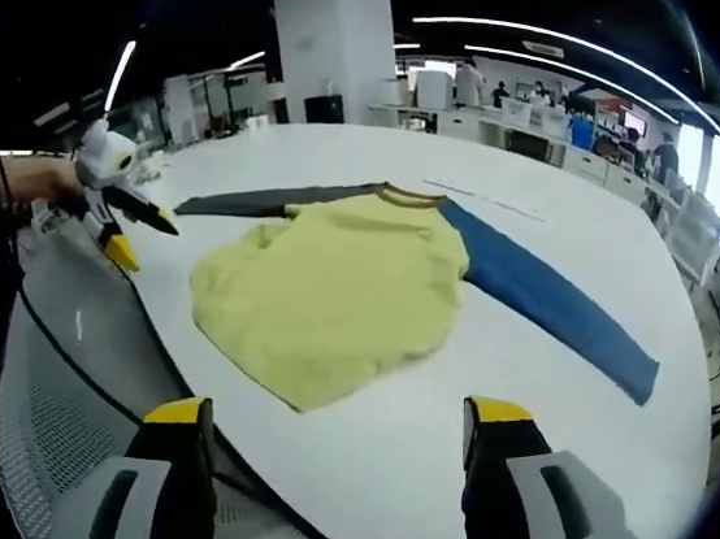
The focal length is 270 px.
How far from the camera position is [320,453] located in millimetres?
167

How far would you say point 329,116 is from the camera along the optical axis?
2574mm

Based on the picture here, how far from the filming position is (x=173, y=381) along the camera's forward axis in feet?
0.694

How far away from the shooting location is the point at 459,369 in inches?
8.77

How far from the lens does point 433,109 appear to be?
214.8 cm

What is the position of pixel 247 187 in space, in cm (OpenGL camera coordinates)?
(-26.5, 19.9, -60.0)

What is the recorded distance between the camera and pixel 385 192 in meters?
0.512

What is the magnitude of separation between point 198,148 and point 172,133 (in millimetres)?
4829

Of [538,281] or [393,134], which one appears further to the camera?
[393,134]

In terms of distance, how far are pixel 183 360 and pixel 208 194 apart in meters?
0.506

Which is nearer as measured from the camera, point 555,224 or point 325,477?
point 325,477

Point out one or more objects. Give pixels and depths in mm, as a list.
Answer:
- long-sleeved shirt (332, 294): 296 mm
- white table (551, 398): 186 mm

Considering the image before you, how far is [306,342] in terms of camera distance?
24.6 centimetres

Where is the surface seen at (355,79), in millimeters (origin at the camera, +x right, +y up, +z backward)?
(-5, 2058, -2473)

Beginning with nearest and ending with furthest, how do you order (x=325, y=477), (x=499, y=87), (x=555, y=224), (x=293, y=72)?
(x=325, y=477) < (x=555, y=224) < (x=293, y=72) < (x=499, y=87)

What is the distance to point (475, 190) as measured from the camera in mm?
547

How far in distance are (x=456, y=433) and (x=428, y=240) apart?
0.260 metres

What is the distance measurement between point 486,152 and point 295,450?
1007mm
